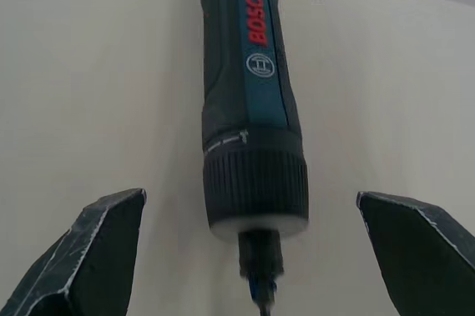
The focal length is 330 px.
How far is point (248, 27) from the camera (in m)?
0.127
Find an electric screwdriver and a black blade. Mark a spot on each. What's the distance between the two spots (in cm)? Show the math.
Electric screwdriver: pixel (254, 165), depth ≈ 10.2 cm
Black blade: pixel (440, 273), depth ≈ 6.8 cm
Difference in the image plane ≈ 4.3 cm
Depth difference = 10.2 - 6.8 = 3.4 cm
Total distance = √(difference in the image plane² + depth difference²) = √(4.3² + 3.4²) = 5.5 cm
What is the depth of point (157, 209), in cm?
12.0
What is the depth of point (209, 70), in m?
0.119
